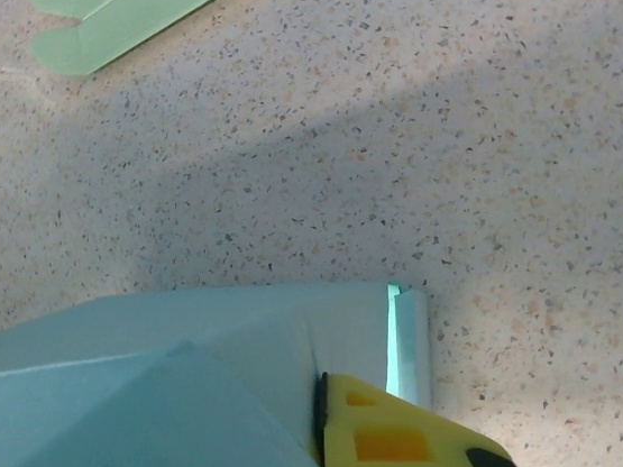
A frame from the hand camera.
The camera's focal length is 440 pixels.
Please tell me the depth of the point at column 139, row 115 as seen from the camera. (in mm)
Somewhere near 268 mm.
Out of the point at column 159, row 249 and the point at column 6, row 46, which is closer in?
The point at column 159, row 249 is the nearer one.
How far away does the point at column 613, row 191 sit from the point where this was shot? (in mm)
160 mm or so.
